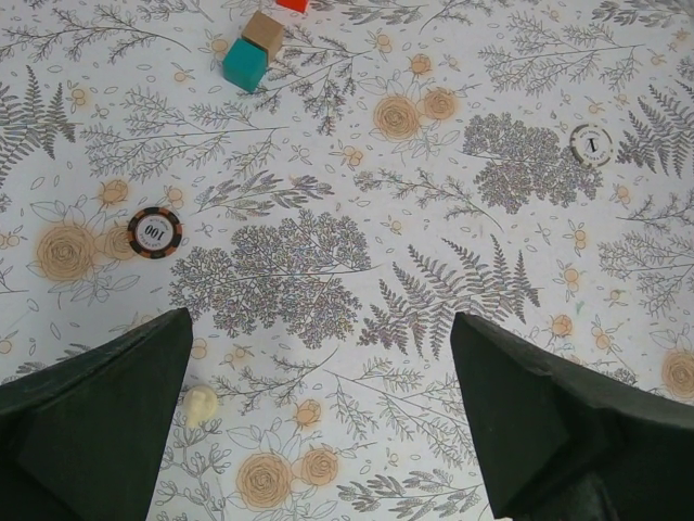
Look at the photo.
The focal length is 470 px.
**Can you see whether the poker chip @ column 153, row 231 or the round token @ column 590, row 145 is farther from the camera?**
The round token.

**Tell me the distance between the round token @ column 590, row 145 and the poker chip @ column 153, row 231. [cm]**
Roughly 37.8 centimetres.

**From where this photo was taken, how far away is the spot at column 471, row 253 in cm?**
Roughly 38.7 centimetres.

